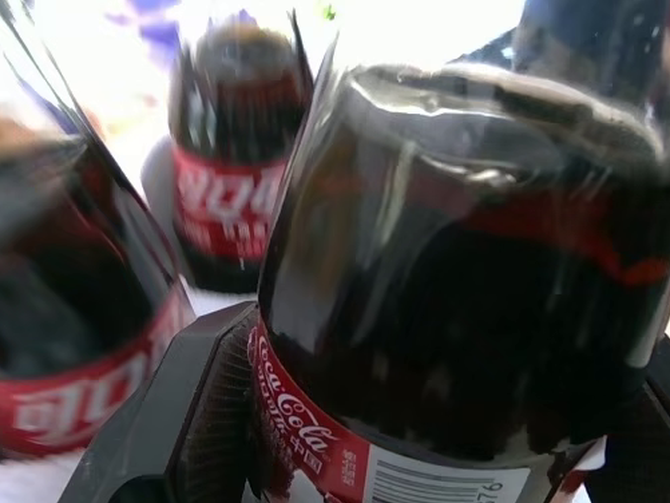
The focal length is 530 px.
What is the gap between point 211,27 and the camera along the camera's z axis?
0.160 m

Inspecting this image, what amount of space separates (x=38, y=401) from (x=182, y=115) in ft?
0.320

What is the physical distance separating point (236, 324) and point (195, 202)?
0.101m

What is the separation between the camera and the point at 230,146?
0.164 metres

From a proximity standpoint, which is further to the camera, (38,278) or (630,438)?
(38,278)

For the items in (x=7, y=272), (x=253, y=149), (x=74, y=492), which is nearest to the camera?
(x=74, y=492)

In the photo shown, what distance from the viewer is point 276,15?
16.2cm

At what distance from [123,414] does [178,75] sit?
0.133 metres

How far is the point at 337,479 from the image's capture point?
63 millimetres

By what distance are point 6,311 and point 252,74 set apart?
0.308 feet

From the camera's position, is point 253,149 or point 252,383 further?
point 253,149

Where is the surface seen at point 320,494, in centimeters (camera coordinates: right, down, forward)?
(-0.2, 3.1, 6.6)

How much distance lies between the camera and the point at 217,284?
0.605 feet

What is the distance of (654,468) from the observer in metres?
0.062

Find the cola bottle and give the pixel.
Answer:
(464, 340)

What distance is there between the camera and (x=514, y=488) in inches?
2.39

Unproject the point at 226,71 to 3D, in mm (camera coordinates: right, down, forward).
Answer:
(-32, -53, 158)

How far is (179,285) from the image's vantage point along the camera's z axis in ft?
0.427
